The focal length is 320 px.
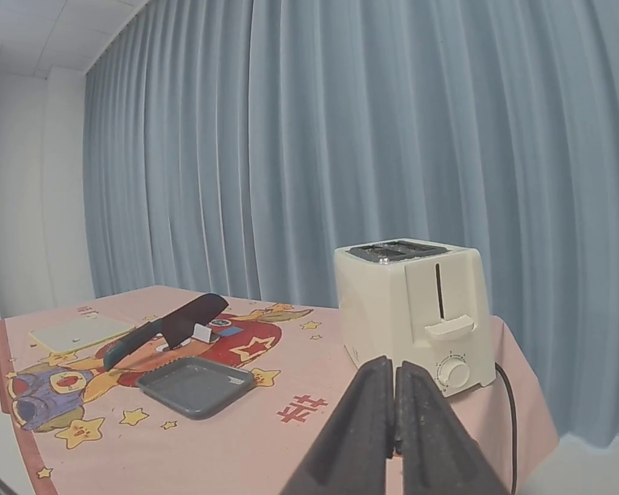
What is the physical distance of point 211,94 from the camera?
1.703 meters

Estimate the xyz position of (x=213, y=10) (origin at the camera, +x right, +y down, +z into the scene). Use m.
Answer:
(-0.678, -1.412, 1.647)

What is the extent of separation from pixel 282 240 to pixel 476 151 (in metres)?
0.930

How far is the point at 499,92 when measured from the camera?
0.822 metres

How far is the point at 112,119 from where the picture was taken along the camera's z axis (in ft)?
8.939

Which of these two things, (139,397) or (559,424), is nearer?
(139,397)

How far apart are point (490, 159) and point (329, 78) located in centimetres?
72.5

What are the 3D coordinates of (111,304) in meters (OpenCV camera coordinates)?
(-0.625, 0.188, 0.958)

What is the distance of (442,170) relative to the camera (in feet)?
3.211

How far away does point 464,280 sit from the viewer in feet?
0.994

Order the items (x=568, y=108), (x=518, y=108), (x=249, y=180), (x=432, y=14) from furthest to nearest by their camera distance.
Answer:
(x=249, y=180) > (x=432, y=14) > (x=518, y=108) > (x=568, y=108)

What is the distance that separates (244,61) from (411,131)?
996mm

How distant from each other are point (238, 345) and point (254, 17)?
157.2 centimetres

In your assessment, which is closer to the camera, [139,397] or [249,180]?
[139,397]

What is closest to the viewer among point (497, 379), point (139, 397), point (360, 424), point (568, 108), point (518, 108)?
point (360, 424)

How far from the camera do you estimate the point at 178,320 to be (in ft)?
1.942

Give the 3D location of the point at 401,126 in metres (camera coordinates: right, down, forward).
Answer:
(0.317, -0.431, 1.042)

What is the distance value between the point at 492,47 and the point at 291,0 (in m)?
0.988

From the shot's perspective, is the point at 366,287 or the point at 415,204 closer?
the point at 366,287

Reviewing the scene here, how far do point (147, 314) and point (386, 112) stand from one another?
1.000 metres

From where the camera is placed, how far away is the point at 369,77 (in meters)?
1.057

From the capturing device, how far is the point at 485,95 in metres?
0.827

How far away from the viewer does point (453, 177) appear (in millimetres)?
977
